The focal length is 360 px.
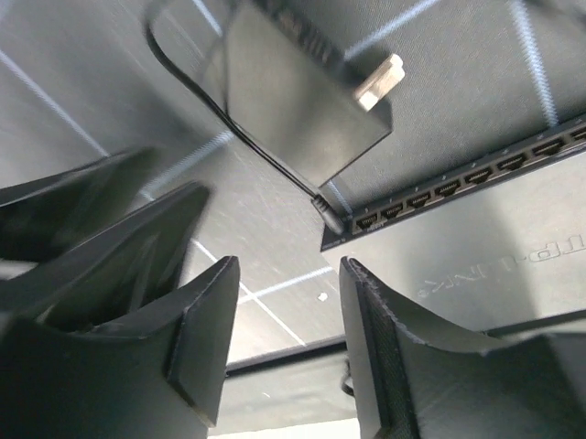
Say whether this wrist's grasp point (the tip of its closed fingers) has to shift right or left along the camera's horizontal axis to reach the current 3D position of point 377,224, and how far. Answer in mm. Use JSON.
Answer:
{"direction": "right", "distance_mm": 45}

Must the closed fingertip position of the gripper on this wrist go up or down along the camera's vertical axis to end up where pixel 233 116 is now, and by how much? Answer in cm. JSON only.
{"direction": "up", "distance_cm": 6.0}

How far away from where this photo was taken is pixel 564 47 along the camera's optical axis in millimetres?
139

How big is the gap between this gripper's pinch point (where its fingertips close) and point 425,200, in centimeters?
7.7

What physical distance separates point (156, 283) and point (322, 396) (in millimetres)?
249

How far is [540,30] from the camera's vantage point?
13.7 centimetres

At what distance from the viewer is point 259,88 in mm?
138

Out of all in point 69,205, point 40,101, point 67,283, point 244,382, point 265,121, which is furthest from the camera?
point 244,382

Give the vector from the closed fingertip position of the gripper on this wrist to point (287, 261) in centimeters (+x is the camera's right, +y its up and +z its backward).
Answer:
(-0.2, -1.0, -9.2)

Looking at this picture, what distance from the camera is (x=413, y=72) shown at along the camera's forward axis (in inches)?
6.07

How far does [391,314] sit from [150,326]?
0.05m

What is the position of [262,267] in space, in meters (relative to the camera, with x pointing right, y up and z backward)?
(-0.022, -0.034, -0.250)

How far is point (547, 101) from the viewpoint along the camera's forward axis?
0.15 meters

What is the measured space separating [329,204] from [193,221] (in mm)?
70

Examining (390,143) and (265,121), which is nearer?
(265,121)

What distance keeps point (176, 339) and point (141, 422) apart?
1.5 centimetres

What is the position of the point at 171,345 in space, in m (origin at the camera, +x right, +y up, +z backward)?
(-0.023, -0.024, -0.067)

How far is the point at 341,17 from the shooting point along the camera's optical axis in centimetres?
14.5

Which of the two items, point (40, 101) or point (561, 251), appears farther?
point (40, 101)

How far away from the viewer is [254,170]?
20.0cm

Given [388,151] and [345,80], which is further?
[388,151]

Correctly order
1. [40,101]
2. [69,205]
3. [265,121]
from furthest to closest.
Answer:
[40,101]
[69,205]
[265,121]

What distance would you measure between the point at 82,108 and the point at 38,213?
68 millimetres

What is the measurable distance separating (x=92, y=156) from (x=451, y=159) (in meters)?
0.20

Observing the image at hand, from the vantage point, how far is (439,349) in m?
0.05

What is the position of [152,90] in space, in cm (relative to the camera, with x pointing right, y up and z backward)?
(-7.1, 6.5, -17.9)

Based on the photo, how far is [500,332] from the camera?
0.709 ft
